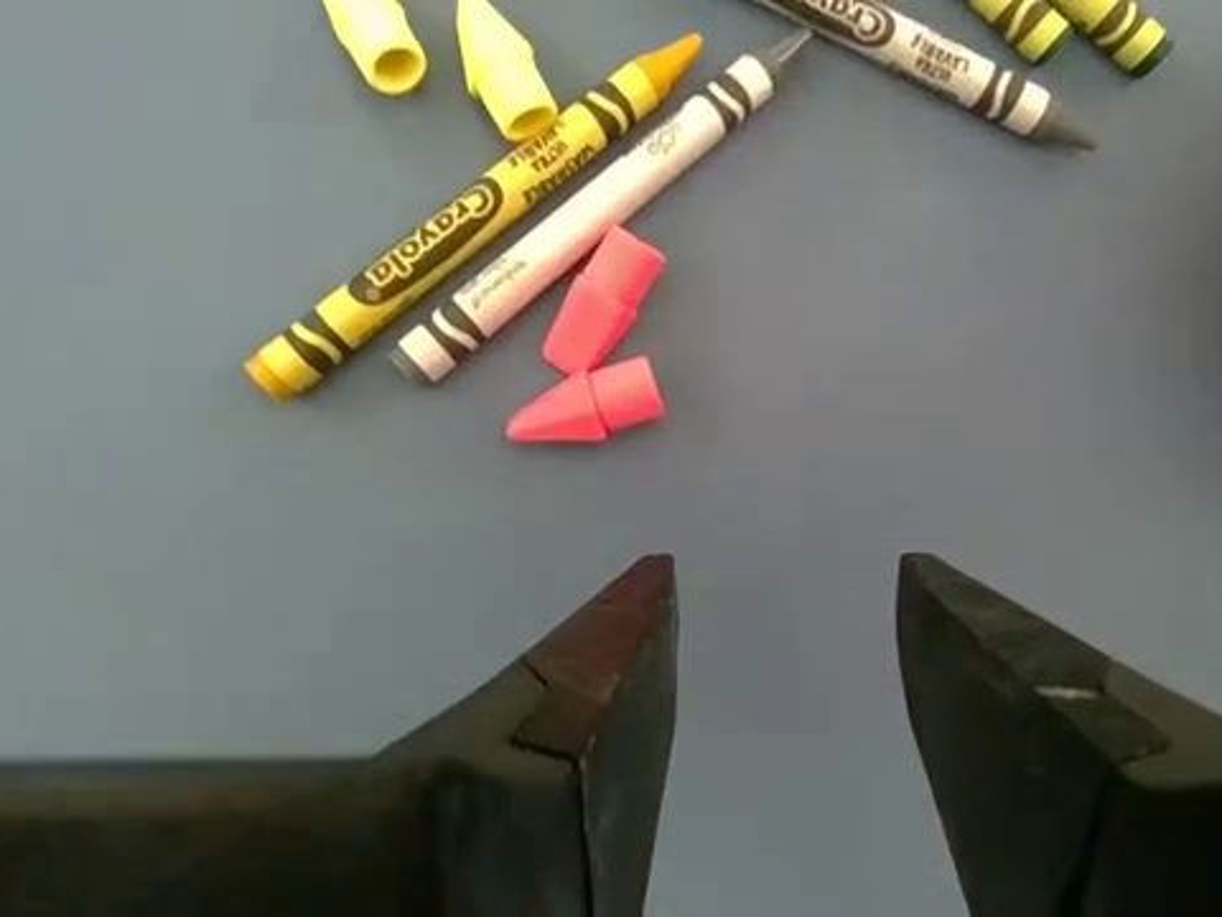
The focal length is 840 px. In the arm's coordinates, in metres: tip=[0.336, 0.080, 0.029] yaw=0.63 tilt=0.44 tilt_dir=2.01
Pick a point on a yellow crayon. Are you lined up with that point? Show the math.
Yellow crayon: pixel (291, 365)
Spot straight below the gripper: (763, 582)
Error right in the image ≈ -0.074 m
Error up in the image ≈ 0.034 m
Image right, in the arm's axes = (cos(yaw), sin(yaw)) = (cos(0.63), sin(0.63)) = (0.808, 0.589)
Image up, in the arm's axes = (-sin(yaw), cos(yaw)) = (-0.589, 0.808)
Move = error right · image right + error up · image up = -0.074 · (0.808, 0.589) + 0.034 · (-0.589, 0.808) = (-0.080, -0.016) m
Goal = tip + move = (0.336, 0.080) + (-0.080, -0.016) = (0.256, 0.064) m
Distance to move = √((-0.080)² + (-0.016)²) = 0.082 m
Lined up (within 0.02 m)? 0.082 ≥ 0.02, so no
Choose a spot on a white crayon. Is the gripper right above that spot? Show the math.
White crayon: pixel (500, 291)
Spot straight below the gripper: (763, 582)
Error right in the image ≈ -0.044 m
Error up in the image ≈ 0.047 m
Image right, in the arm's axes = (cos(yaw), sin(yaw)) = (cos(0.63), sin(0.63)) = (0.808, 0.589)
Image up, in the arm's axes = (-sin(yaw), cos(yaw)) = (-0.589, 0.808)
Move = error right · image right + error up · image up = -0.044 · (0.808, 0.589) + 0.047 · (-0.589, 0.808) = (-0.063, 0.012) m
Goal = tip + move = (0.336, 0.080) + (-0.063, 0.012) = (0.273, 0.092) m
Distance to move = √((-0.063)² + 0.012²) = 0.064 m
Lined up (within 0.02 m)? 0.064 ≥ 0.02, so no
